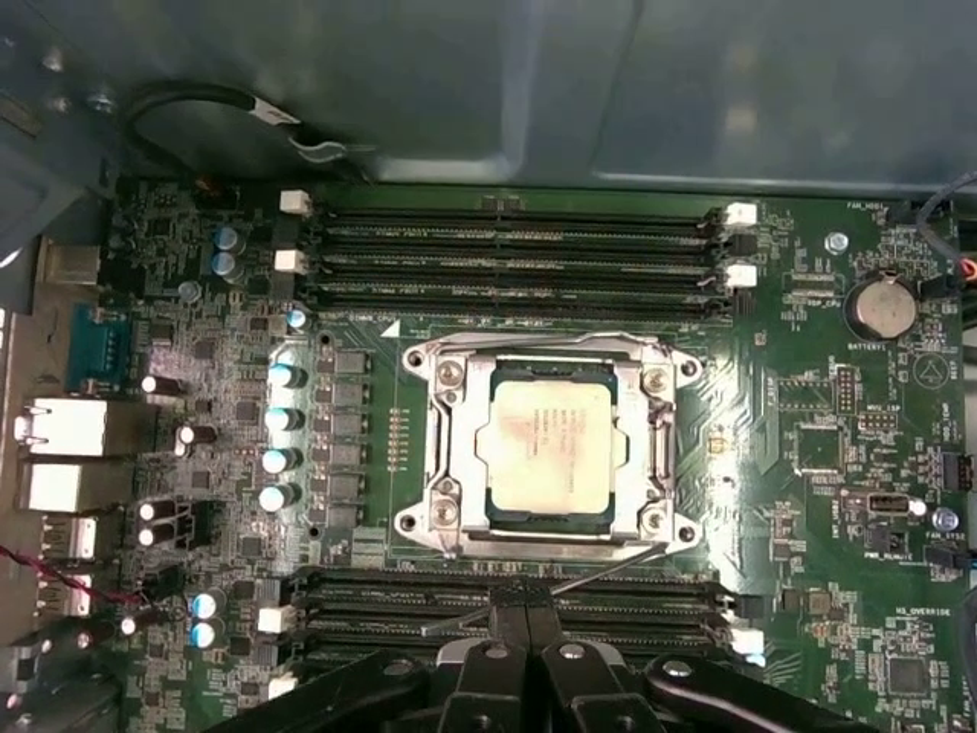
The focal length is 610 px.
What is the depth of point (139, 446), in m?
0.202
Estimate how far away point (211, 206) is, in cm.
21.7
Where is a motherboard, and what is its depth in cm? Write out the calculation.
Location: (425, 393)
Edge pixels: (139, 456), (965, 456)
Size in pixels = 965 - 139 = 826 px
Physical size ~ 28.1 cm
Distance from the camera = focal length * physical size / size in pixels = 610 * 28.1 / 826 = 20.8 cm
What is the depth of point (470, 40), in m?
0.140
